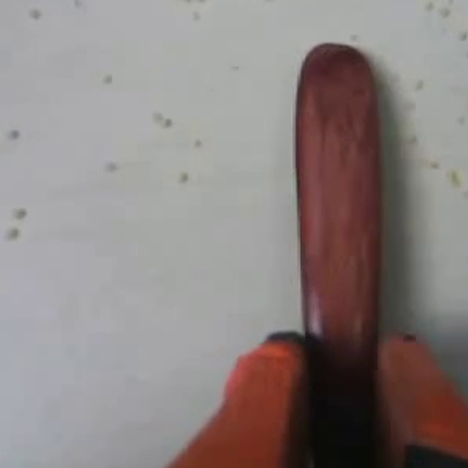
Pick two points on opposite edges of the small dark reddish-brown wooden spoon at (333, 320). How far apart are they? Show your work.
True span: about 1.0 cm
Opposite edges: (304, 320), (377, 320)
Span in the image = 377 - 304 = 73 px
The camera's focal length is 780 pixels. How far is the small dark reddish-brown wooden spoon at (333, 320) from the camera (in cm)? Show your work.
Distance = focal length * true span / span in the image = 780 * 1.0 / 73 = 10.7 cm
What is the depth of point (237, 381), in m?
0.099
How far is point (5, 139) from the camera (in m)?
0.133
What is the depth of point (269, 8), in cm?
13.9
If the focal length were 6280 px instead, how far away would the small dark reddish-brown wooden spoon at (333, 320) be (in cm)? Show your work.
Distance = focal length * true span / span in the image = 6280 * 1.0 / 73 = 86.0 cm
